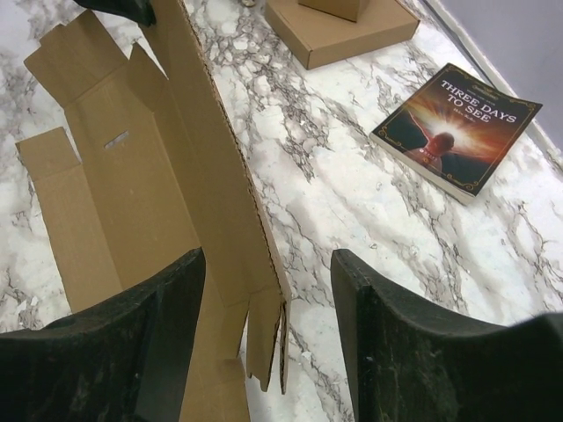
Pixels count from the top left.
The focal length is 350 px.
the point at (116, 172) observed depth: 300 millimetres
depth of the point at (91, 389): 61 millimetres
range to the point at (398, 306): 83 millimetres
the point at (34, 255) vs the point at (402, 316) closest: the point at (402, 316)
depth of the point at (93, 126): 311 millimetres
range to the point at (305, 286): 344 millimetres
